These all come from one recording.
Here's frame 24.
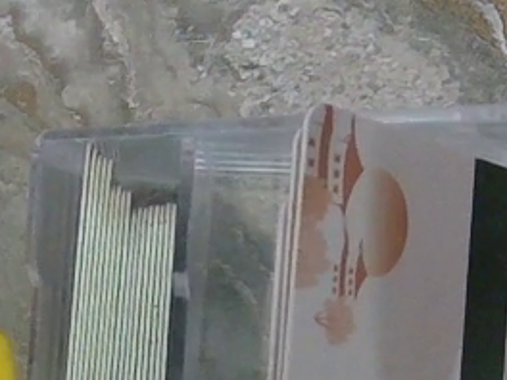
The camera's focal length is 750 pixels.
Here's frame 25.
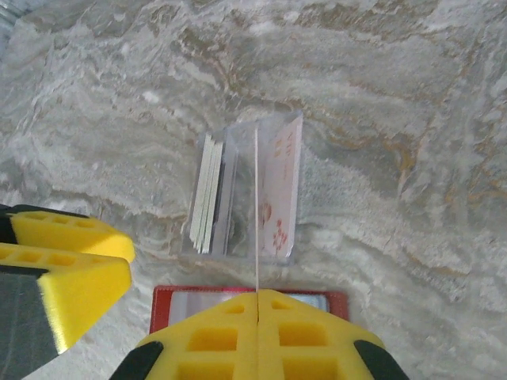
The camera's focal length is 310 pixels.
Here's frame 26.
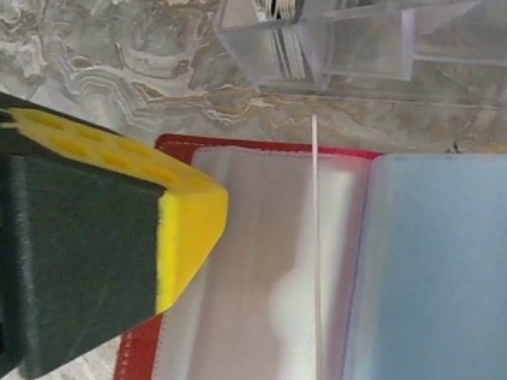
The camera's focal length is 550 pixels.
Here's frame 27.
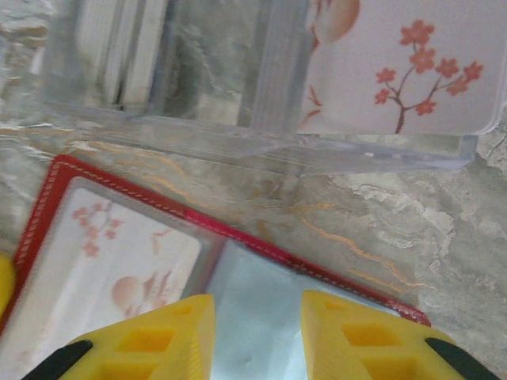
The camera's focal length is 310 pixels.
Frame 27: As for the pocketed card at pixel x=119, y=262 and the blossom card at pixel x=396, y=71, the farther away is the pocketed card.
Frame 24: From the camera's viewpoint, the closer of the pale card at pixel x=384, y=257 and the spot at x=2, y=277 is the pale card at pixel x=384, y=257.
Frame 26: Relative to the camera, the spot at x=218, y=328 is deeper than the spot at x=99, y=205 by 46 millimeters.
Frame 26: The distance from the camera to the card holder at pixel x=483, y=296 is 136 millimeters.
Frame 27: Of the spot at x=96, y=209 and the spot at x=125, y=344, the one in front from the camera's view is the spot at x=125, y=344.
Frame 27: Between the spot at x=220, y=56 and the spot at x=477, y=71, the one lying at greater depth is the spot at x=220, y=56.
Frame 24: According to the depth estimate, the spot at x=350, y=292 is 91 millimeters from the camera.
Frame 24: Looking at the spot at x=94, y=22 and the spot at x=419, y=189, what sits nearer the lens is the spot at x=419, y=189.
